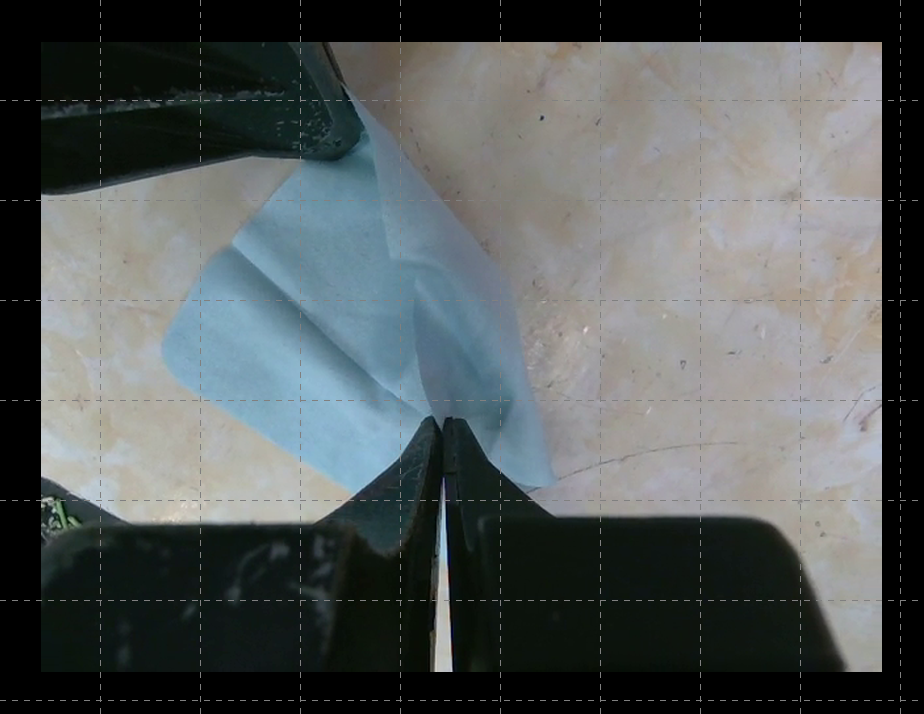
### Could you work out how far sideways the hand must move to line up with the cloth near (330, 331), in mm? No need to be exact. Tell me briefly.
Just about 36 millimetres left.

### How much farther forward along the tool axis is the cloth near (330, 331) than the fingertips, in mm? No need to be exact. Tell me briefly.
Something like 29 millimetres.

